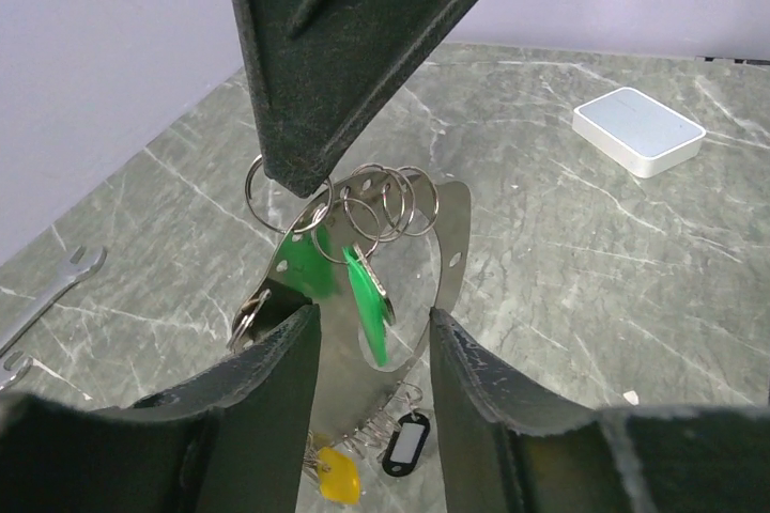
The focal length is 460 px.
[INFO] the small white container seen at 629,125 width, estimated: 10.8 centimeters
